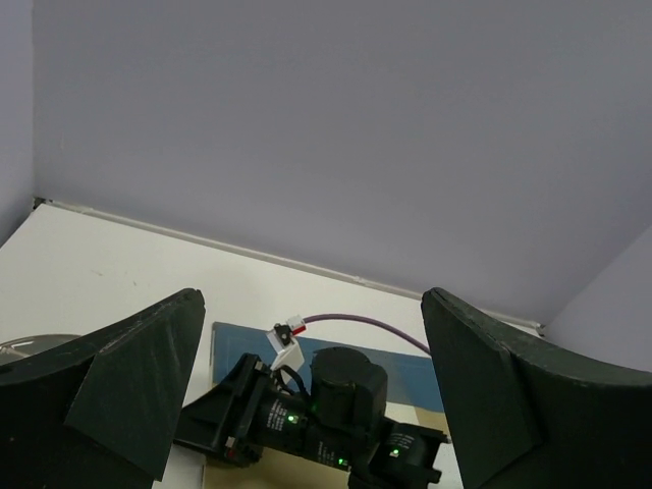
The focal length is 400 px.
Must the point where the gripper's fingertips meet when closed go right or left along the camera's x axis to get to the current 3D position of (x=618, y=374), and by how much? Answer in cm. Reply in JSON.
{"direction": "right", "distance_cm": 5.6}

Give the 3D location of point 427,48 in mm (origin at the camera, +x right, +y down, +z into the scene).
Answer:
(151, -309, 607)

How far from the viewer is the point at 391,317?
796mm

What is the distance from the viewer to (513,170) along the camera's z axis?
29.65 inches

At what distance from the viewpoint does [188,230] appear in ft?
2.492

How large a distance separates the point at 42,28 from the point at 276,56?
319 millimetres

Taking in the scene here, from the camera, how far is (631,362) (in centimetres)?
83.3

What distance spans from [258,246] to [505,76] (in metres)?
0.532

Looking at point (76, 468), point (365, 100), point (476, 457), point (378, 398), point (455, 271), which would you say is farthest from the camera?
point (455, 271)

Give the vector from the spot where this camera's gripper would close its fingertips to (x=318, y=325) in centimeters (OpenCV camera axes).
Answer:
(-1.3, 11.4, 54.4)

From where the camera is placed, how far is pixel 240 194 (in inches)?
28.54

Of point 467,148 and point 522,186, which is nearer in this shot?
point 467,148

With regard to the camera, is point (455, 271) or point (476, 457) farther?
point (455, 271)

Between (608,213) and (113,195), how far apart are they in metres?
0.986

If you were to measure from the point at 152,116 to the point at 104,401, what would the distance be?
63.8 cm

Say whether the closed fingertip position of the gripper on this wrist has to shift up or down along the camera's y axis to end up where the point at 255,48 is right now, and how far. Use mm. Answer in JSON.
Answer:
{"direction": "up", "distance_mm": 314}

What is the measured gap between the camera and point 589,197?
808mm

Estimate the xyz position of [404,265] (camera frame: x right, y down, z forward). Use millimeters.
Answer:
(165, 33, 868)

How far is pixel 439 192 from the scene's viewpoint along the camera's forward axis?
765 millimetres

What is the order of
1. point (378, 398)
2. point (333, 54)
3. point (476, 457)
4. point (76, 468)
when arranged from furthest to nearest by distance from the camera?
1. point (333, 54)
2. point (378, 398)
3. point (476, 457)
4. point (76, 468)

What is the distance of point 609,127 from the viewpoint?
0.718 meters

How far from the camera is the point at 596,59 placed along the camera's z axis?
0.642m

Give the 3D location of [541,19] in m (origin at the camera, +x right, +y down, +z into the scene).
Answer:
(0.322, -0.349, 0.598)

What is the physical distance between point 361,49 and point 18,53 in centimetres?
46.8

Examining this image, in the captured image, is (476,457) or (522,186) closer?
(476,457)

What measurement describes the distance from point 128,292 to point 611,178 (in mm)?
907

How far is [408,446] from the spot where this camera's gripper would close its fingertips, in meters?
0.281
